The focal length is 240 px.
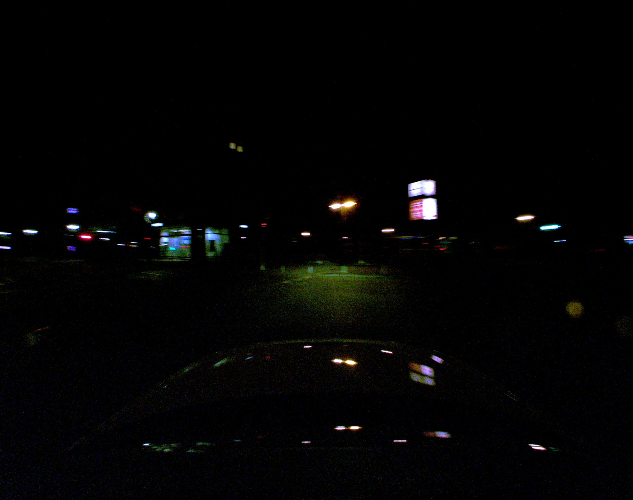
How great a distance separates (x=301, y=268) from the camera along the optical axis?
14017 mm

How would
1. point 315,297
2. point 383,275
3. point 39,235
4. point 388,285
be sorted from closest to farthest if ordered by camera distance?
point 315,297 < point 388,285 < point 383,275 < point 39,235

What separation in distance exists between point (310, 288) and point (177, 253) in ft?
85.6

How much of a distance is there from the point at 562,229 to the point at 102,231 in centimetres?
6107

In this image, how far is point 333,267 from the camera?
47.6ft

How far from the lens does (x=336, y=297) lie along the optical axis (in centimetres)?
684

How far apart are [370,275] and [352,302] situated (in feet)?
15.5

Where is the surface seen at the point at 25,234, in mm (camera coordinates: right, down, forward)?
(-68179, -3112, 54581)

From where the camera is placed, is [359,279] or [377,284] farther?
[359,279]

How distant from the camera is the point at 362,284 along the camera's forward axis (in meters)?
8.92

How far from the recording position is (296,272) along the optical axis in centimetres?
1250

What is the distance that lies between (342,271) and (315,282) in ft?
9.23

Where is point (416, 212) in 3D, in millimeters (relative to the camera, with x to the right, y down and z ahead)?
(5779, -2142, 14262)

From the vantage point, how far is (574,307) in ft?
18.3

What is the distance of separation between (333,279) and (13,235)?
7929 centimetres

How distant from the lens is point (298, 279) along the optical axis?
10371 millimetres

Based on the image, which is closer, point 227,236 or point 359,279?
point 359,279

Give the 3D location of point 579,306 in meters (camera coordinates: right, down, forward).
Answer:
(6.17, 1.37, 5.65)

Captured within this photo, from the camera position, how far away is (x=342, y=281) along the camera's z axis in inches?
381

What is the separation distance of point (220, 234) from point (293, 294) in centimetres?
2178

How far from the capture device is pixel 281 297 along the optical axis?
691 centimetres

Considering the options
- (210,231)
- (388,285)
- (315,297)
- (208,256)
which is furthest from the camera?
(210,231)

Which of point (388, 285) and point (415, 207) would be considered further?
point (415, 207)
